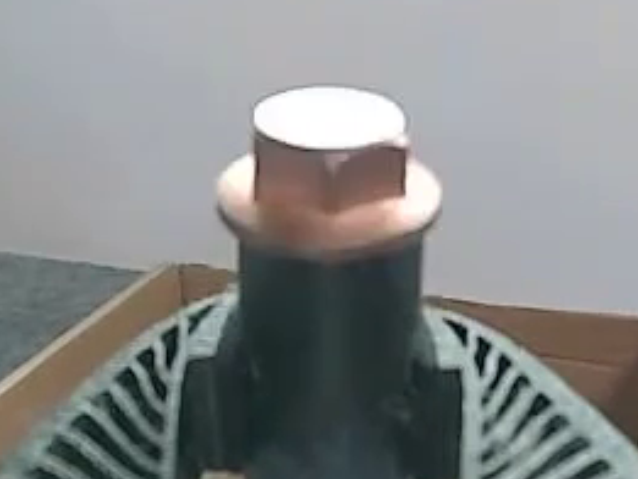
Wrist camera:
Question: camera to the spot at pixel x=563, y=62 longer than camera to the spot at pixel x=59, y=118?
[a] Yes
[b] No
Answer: [b]

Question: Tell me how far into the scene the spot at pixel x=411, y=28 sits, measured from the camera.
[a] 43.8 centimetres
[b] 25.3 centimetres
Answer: [a]

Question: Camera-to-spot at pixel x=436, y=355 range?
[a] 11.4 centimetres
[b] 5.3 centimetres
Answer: [a]

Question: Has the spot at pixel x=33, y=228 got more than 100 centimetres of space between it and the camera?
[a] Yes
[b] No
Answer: [b]

